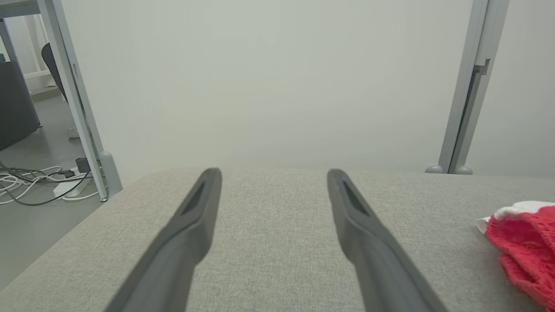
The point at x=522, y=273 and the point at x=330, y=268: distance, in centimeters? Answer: 14.9 cm
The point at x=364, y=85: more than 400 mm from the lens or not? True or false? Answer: true
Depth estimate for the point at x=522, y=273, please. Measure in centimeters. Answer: 20.0 cm
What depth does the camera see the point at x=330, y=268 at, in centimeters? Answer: 25.5 cm
